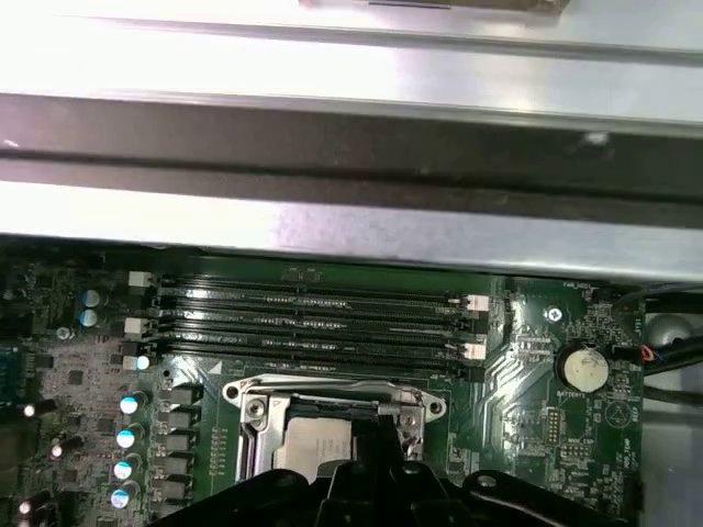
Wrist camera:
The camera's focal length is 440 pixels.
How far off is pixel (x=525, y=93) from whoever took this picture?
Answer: 235 mm
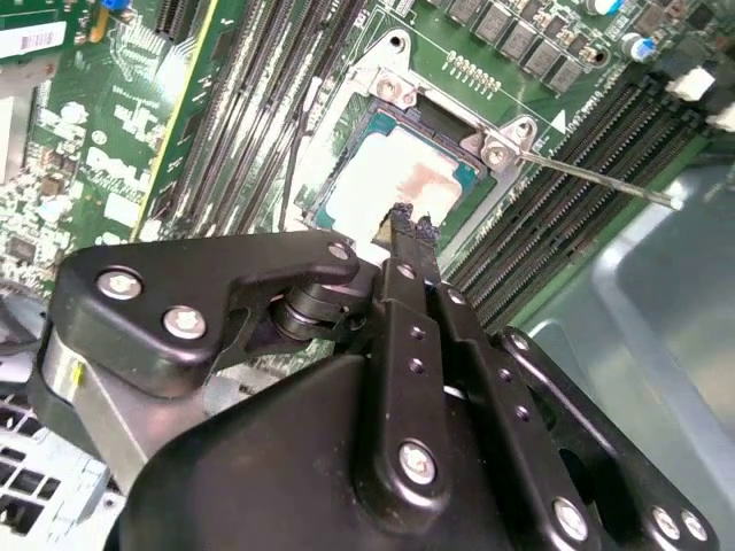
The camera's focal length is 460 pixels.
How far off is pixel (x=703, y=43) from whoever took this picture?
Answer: 150 mm
